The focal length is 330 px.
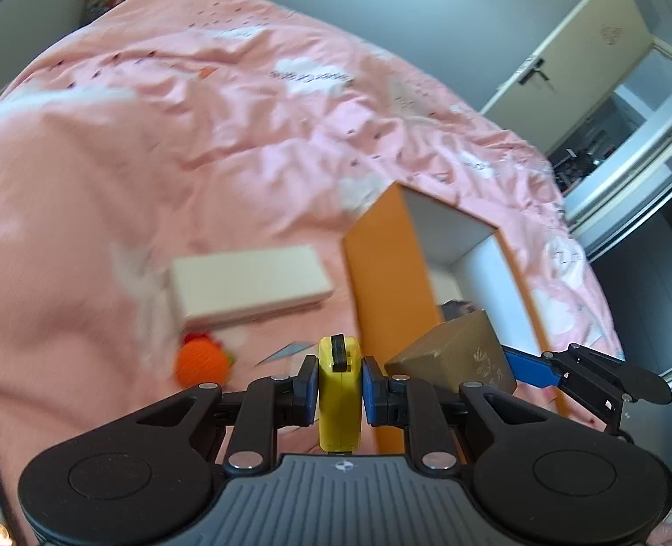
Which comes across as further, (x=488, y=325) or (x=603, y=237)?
(x=603, y=237)

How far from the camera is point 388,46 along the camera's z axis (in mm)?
1606

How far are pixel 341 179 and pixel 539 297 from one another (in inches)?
14.39

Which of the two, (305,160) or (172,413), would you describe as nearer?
(172,413)

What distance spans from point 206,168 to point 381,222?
208mm

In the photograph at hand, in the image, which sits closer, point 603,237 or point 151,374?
point 151,374

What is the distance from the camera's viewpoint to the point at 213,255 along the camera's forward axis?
0.28m

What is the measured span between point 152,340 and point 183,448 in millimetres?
189

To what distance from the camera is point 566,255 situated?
68.2 cm

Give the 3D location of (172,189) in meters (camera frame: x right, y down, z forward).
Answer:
(-0.172, -0.089, 0.309)

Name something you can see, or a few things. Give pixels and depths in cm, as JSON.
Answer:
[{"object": "orange knitted toy", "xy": [199, 362], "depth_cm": 22.4}, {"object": "gold box", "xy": [457, 357], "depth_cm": 15.4}, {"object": "pink duvet", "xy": [166, 145], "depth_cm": 31.4}, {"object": "yellow tape measure", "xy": [340, 401], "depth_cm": 13.3}, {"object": "cream door", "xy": [563, 79], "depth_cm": 154.9}, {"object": "flat white box", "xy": [250, 282], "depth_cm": 28.9}]

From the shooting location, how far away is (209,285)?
0.872 ft

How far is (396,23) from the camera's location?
4.845ft

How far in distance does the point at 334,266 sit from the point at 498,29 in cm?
206.7

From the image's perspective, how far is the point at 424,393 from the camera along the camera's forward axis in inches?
3.53

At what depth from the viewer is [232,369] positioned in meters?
0.26

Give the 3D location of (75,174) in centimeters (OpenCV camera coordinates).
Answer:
(-18.1, -7.1, 16.9)

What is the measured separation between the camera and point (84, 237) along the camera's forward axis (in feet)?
0.54
